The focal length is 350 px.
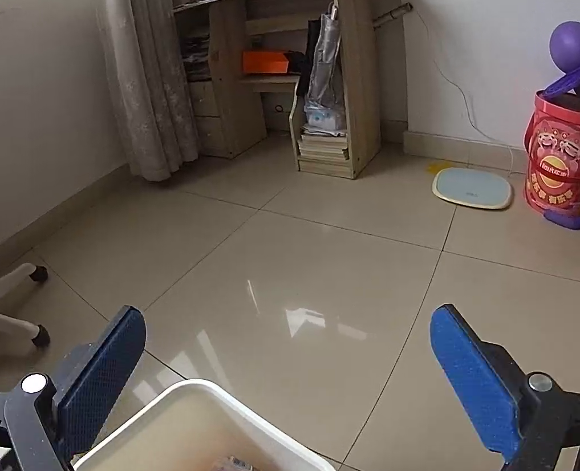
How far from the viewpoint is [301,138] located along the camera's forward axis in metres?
1.276

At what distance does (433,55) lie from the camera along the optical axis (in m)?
1.066

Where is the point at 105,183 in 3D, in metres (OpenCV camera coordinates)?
(-0.817, -0.218, 1.393)

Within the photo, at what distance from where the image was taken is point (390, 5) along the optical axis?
105.1 centimetres

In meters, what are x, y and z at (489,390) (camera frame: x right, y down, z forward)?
(0.050, 0.040, 0.072)

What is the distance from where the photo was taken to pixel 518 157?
1.076m

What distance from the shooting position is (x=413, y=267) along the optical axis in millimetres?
836

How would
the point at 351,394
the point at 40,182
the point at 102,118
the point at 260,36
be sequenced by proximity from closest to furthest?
the point at 351,394
the point at 40,182
the point at 102,118
the point at 260,36

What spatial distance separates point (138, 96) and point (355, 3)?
33.24 inches

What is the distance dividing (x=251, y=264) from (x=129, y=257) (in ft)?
1.354

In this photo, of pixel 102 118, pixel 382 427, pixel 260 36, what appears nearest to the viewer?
pixel 382 427

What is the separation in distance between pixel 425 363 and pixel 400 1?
1.172m

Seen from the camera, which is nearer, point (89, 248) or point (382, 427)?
point (382, 427)

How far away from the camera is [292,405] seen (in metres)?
0.591

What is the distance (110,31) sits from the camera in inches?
39.54

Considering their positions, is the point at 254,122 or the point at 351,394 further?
the point at 254,122

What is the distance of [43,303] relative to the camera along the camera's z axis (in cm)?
88.1

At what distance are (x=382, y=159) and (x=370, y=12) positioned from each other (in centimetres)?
57.9

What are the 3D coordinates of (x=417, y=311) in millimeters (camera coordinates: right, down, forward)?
(276, 169, 723)

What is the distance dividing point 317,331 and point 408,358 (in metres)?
0.201

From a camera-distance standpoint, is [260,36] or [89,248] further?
[260,36]

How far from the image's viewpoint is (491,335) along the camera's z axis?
0.630m

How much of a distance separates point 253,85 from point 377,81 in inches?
22.28
